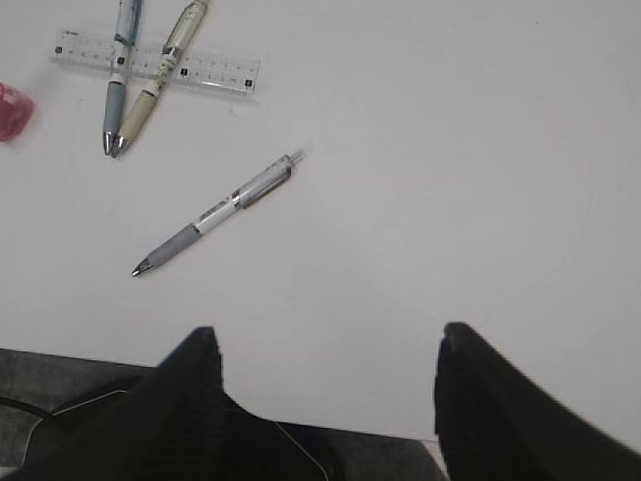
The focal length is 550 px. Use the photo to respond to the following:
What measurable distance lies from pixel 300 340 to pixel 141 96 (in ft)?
0.705

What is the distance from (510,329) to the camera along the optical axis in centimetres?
37.8

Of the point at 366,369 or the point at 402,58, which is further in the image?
the point at 402,58

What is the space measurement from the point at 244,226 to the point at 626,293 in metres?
0.268

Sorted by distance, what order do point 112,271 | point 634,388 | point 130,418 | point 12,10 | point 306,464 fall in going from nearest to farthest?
point 130,418, point 634,388, point 112,271, point 12,10, point 306,464

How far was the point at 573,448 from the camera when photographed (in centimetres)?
7.3

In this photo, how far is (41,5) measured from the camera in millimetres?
444

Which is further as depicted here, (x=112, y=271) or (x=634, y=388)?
(x=112, y=271)

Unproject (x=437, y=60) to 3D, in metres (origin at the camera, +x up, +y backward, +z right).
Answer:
(0.136, -0.413, 0.088)

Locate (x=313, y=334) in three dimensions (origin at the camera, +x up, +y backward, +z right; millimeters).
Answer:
(-65, -387, -5)

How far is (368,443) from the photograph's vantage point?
1159mm

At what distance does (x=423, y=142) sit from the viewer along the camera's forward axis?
0.403 meters

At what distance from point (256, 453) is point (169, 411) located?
40.49 inches

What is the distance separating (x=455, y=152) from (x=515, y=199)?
54 mm

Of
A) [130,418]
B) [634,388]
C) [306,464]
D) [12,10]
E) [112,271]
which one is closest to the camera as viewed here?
[130,418]

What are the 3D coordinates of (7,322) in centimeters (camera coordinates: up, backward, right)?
(-5.8, -40.4, -22.3)

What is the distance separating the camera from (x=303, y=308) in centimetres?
39.0

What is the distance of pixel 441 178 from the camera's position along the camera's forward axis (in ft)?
1.306

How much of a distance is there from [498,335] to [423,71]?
19.9cm

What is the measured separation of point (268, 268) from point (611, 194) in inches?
9.72

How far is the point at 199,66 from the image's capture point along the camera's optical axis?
0.417 metres

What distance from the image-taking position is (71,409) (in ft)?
3.672
